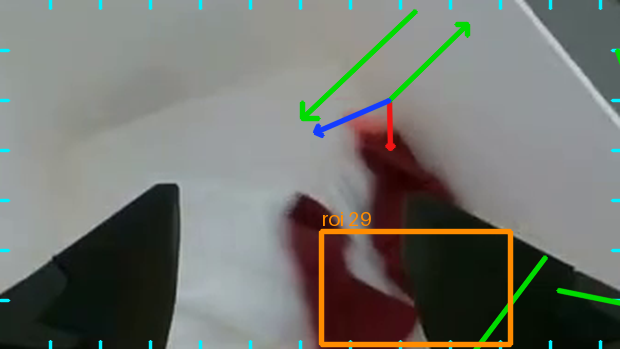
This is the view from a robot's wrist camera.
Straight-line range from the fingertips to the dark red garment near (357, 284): 11.0 inches.
